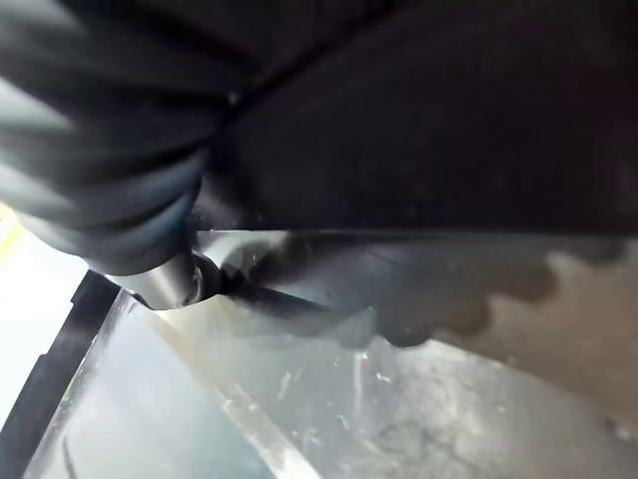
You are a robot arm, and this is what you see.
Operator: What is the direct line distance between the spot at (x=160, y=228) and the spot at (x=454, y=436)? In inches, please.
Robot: 3.0 in
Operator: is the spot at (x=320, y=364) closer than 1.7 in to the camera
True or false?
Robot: false
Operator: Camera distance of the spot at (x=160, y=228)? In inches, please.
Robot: 3.0 in
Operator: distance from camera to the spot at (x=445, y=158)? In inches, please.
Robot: 2.7 in
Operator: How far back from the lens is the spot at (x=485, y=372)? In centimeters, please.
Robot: 6.2 cm
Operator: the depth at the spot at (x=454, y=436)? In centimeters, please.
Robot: 6.0 cm
